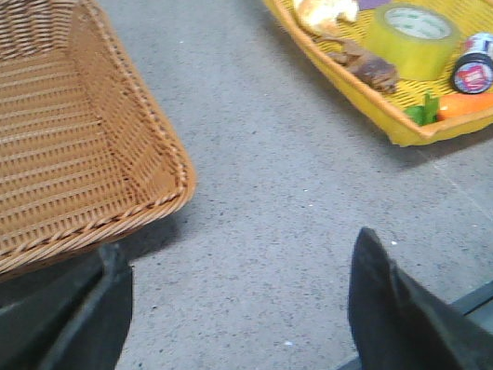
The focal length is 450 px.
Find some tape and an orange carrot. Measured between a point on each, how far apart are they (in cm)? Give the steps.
Tape: pixel (411, 50), depth ~ 54.4 cm
Orange carrot: pixel (454, 105), depth ~ 48.1 cm
Difference in the image plane ~ 7.9 cm
Depth difference = 54.4 - 48.1 = 6.3 cm
Distance = sqrt(difference in the image plane**2 + depth difference**2) = sqrt(7.9**2 + 6.3**2) = 10.1 cm
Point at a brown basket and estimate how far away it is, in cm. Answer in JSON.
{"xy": [70, 157], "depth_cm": 41.1}
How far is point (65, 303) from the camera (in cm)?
8.2
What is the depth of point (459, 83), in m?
0.558
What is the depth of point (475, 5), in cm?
62.7
